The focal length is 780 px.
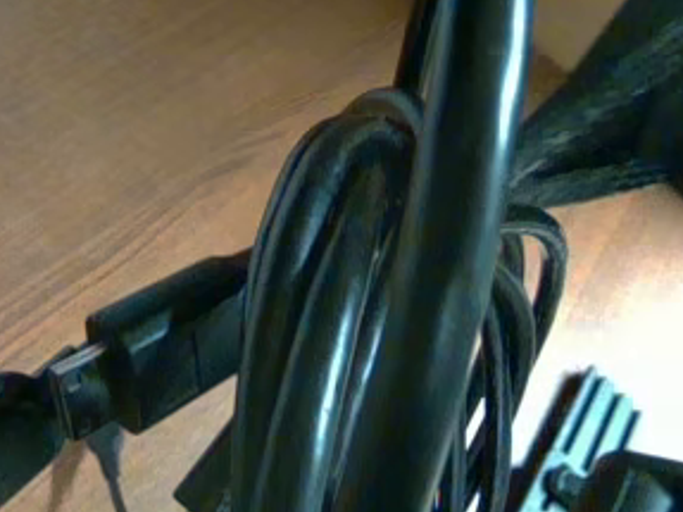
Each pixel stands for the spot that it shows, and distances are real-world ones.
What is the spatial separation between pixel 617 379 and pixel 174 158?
42.1cm

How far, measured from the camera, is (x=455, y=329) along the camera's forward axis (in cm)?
6.9

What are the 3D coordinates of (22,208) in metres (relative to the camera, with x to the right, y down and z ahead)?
(-0.220, -0.033, 0.524)

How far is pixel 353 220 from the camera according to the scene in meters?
0.090

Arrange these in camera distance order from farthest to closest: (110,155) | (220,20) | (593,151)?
1. (220,20)
2. (110,155)
3. (593,151)

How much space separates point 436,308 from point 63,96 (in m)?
0.577

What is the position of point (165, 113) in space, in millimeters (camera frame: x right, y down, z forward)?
(-143, -115, 619)

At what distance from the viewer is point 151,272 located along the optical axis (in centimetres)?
54.1

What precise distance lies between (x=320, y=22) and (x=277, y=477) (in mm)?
728

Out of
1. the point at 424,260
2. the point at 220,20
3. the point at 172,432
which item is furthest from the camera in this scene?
the point at 220,20

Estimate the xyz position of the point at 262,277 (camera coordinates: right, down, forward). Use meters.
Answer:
(-0.009, 0.003, 0.091)

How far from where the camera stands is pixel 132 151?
0.588 meters

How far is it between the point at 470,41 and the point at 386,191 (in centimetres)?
2.6

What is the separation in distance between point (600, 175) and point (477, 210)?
159mm

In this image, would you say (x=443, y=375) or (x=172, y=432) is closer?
(x=443, y=375)

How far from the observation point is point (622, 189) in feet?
0.743

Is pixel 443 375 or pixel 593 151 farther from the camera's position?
pixel 593 151

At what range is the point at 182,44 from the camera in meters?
0.667

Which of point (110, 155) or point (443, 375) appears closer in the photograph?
point (443, 375)

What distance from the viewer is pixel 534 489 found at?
0.556 m

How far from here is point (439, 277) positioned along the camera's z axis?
0.069 metres

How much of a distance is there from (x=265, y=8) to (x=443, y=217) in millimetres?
711

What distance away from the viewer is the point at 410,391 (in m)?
0.070
